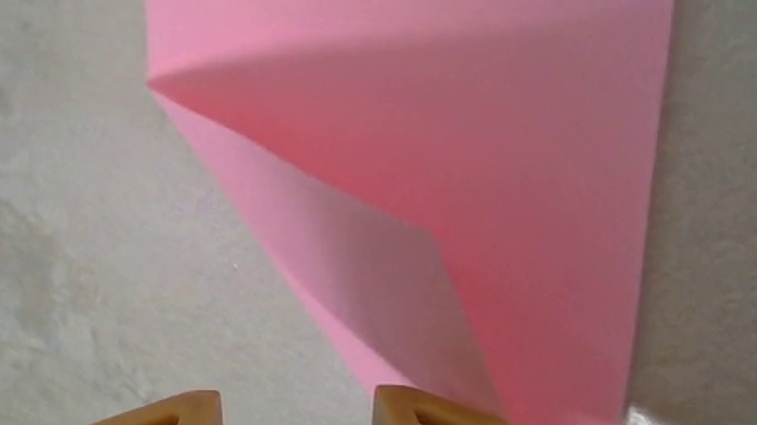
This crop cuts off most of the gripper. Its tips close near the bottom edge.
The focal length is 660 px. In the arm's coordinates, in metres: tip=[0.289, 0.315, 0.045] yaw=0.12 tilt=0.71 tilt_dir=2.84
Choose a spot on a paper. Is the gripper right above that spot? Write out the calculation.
Paper: at (432, 37)
Going straight down, the gripper lands at: (413, 339)
Offset right in the image: about 0.002 m
Offset up in the image: about 0.053 m
Image right, in the arm's axes = (cos(yaw), sin(yaw)) = (cos(0.12), sin(0.12)) = (0.993, 0.120)
Image up, in the arm's axes = (-sin(yaw), cos(yaw)) = (-0.120, 0.993)
Move = offset right * image right + offset up * image up = 0.002 * (0.993, 0.120) + 0.053 * (-0.120, 0.993) = (-0.004, 0.053) m
Goal = tip + move = (0.289, 0.315) + (-0.004, 0.053) = (0.285, 0.368) m
Distance to move = sqrt((-0.004)^2 + 0.053^2) = 0.053 m
Lined up (within 0.02 m)? 0.053 >= 0.02, so no
